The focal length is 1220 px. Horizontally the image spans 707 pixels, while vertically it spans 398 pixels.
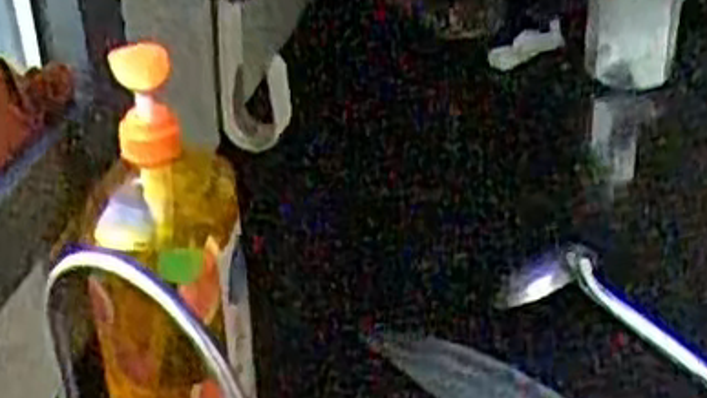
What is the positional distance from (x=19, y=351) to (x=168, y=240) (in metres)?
0.114

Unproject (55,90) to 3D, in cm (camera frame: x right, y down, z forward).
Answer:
(-16.3, -5.9, 66.9)

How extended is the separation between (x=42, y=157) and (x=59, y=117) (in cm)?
2.4

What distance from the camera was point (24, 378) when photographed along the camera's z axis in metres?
0.736

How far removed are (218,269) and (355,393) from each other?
0.533 feet

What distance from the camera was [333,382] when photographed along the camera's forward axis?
0.828 m

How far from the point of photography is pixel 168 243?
28.13 inches

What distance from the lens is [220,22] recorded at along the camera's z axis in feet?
2.995

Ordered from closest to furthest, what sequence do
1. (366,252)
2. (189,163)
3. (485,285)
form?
(189,163)
(366,252)
(485,285)

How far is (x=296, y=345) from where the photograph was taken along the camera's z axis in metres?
0.817

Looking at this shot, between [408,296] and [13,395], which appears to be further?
[408,296]

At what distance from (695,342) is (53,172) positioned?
0.429 m

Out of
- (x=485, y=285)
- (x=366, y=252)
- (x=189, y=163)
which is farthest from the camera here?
(x=485, y=285)

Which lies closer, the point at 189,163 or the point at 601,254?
the point at 189,163

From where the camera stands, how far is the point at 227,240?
0.765 m

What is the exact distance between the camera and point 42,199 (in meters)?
0.696

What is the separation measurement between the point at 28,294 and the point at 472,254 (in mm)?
303

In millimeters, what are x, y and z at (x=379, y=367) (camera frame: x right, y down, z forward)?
(18, 116, 839)

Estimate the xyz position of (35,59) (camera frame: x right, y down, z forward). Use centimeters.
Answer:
(-19.3, -8.5, 74.5)

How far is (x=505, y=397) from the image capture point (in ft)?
2.789

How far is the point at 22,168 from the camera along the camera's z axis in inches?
27.00

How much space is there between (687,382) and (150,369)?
14.39 inches

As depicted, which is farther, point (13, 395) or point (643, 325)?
point (643, 325)
